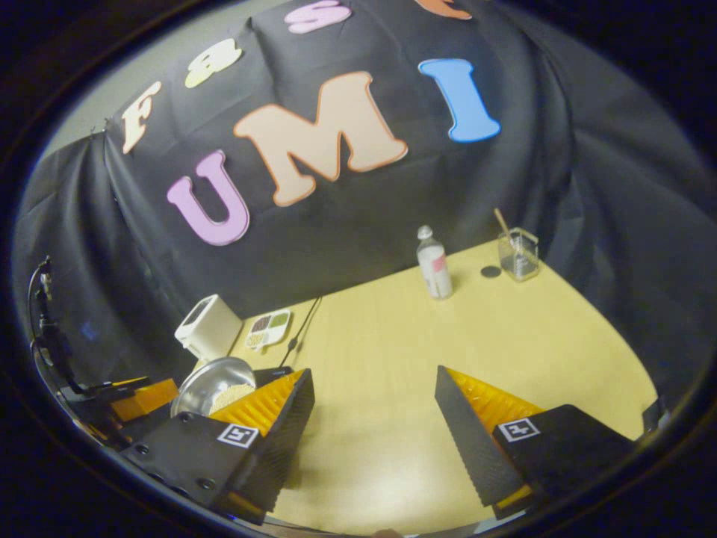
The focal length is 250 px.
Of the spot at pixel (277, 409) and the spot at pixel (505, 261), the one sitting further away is the spot at pixel (505, 261).
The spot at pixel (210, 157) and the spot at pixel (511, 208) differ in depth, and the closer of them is the spot at pixel (210, 157).
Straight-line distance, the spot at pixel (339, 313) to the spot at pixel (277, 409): six hundred one millimetres.
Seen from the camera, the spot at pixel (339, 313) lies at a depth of six hundred ninety-two millimetres.
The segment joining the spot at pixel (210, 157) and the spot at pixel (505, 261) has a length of eight hundred seventy-two millimetres.
